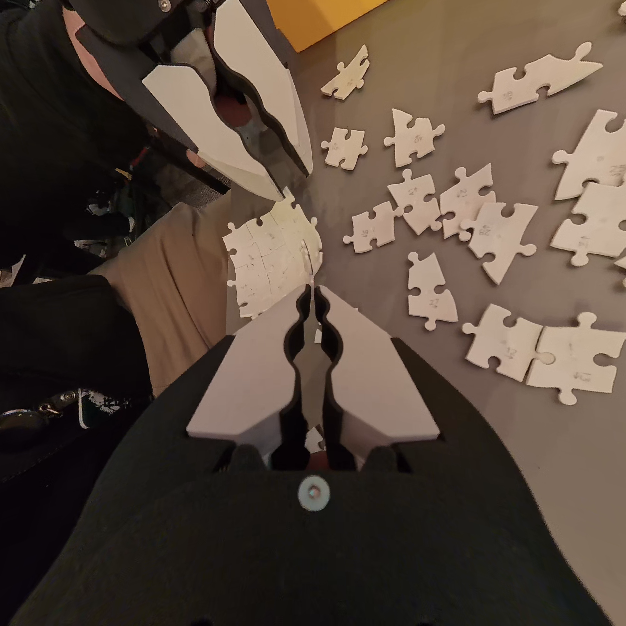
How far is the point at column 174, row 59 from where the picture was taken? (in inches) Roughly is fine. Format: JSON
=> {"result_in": 6}
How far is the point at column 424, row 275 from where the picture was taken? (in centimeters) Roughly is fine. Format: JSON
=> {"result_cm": 15}
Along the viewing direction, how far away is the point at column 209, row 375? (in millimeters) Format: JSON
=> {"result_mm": 79}
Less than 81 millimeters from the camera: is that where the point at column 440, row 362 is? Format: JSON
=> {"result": false}
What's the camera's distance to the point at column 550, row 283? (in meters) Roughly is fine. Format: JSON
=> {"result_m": 0.12}
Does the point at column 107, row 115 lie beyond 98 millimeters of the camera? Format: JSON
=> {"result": true}
